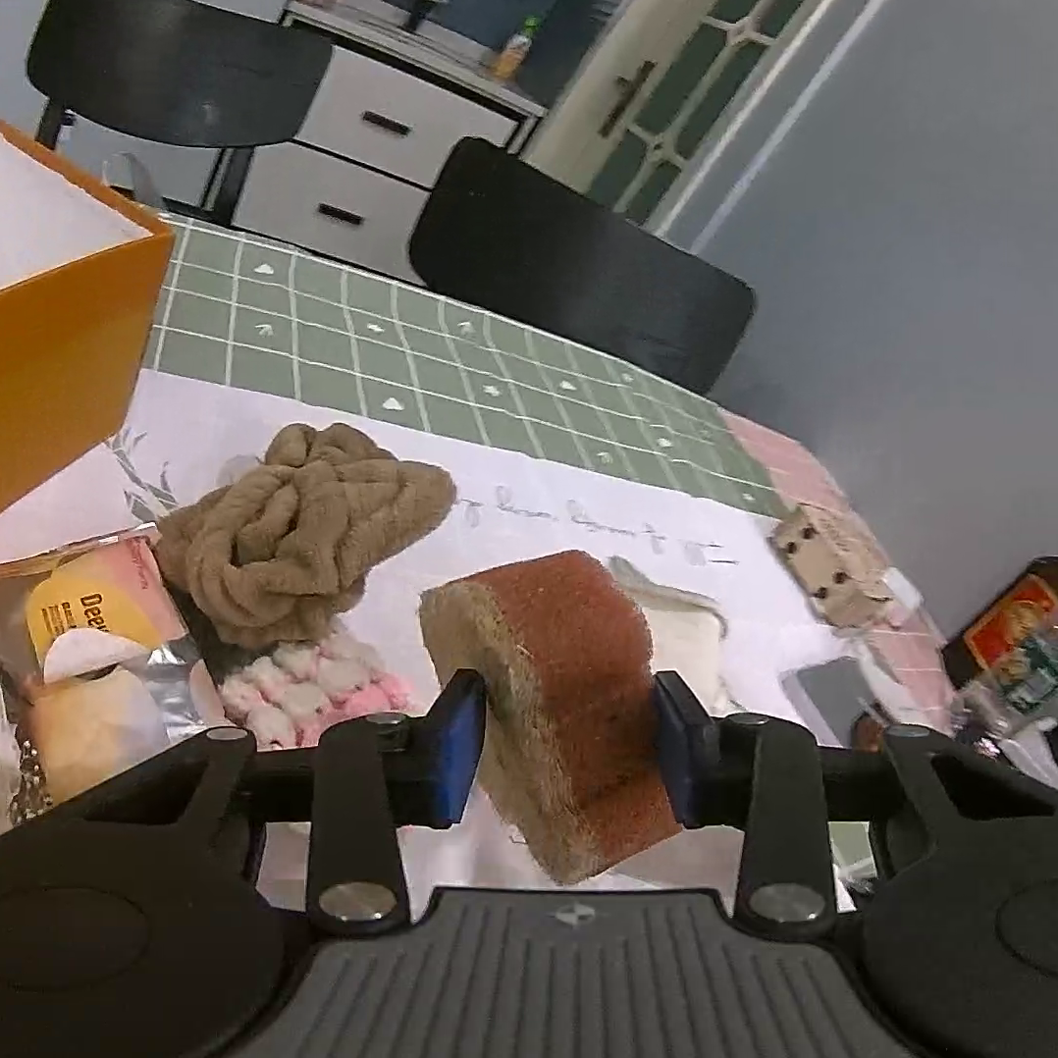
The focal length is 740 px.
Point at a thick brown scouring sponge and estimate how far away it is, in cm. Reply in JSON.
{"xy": [568, 768], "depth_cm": 13.2}
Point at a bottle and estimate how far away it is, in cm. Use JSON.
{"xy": [1015, 613], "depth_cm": 63.3}
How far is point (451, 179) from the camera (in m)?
0.710
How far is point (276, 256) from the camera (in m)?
0.554
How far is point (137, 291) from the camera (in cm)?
27.6
